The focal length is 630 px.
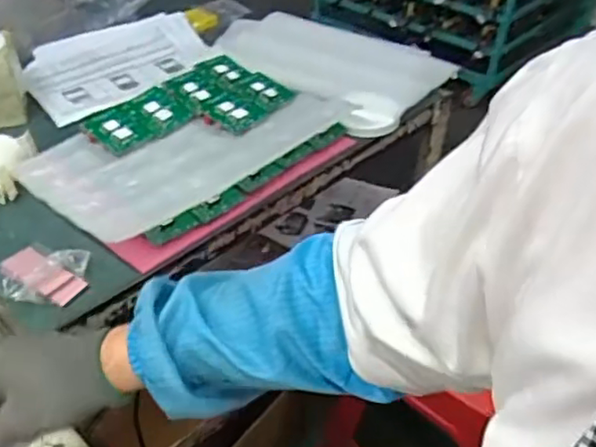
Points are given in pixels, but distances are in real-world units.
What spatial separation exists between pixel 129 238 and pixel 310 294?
36.8 cm

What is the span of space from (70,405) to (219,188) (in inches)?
16.31

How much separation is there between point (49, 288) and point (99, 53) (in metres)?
0.630

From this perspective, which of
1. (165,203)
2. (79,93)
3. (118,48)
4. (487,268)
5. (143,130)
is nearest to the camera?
(487,268)

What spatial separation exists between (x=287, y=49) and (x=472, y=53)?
144.9 cm

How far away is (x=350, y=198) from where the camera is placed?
50.11 inches

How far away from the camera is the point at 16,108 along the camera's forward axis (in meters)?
0.980

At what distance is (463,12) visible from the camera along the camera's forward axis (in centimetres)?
253.4

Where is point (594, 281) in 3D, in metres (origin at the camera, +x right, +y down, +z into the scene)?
(0.094, 0.019, 0.221)

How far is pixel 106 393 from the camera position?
1.420 feet

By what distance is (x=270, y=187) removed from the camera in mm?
842

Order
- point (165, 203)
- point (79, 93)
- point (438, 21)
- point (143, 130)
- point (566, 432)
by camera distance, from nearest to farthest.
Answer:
point (566, 432), point (165, 203), point (143, 130), point (79, 93), point (438, 21)

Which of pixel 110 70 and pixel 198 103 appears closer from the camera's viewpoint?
pixel 198 103

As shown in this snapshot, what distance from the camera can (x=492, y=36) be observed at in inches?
96.57

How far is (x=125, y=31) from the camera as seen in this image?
121.2cm

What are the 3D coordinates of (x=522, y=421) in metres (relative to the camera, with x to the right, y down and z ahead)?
(0.083, 0.075, 0.250)

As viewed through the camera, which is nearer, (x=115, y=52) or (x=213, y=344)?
(x=213, y=344)

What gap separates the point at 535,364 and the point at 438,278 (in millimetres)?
76

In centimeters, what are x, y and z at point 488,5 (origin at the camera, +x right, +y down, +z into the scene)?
(66.9, -78.9, 247.4)

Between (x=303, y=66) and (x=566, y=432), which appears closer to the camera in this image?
(x=566, y=432)

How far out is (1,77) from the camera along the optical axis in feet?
3.136

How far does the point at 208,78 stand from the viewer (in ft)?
3.277

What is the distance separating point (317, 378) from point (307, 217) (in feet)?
2.562
